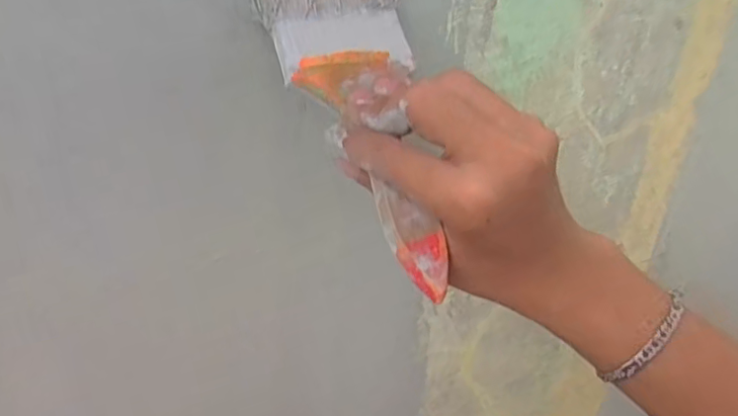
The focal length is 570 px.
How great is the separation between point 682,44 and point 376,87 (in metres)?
0.322

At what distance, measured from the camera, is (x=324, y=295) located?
40.1cm

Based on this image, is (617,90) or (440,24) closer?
(440,24)

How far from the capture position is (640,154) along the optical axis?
1.648ft

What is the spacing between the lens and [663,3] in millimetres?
441

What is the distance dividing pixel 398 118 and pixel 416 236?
0.170 feet

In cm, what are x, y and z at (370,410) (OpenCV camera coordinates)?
(0.1, 17.5, 49.1)

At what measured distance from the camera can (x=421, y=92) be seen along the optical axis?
233 millimetres

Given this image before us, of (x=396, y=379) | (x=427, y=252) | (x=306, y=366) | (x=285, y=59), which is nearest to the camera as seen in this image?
(x=427, y=252)

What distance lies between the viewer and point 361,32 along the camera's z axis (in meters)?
0.297

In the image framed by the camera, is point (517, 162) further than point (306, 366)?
No

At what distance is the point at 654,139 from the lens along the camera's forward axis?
506 mm

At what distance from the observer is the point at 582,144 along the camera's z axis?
0.463 metres

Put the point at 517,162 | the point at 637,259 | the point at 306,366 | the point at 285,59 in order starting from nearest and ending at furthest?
the point at 517,162
the point at 285,59
the point at 306,366
the point at 637,259

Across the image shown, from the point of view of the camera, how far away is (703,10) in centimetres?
46.7

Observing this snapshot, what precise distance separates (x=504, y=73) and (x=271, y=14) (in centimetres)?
17.9

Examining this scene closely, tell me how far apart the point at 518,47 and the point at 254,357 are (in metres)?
0.279

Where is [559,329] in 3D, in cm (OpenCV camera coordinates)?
(8.9, 5.7, 27.3)

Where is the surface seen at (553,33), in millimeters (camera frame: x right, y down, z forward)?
(125, -118, 400)

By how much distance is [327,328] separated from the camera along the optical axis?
0.418 metres

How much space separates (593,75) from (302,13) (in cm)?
24.8

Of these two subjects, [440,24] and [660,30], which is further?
[660,30]

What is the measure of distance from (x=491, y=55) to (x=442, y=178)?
0.189 m
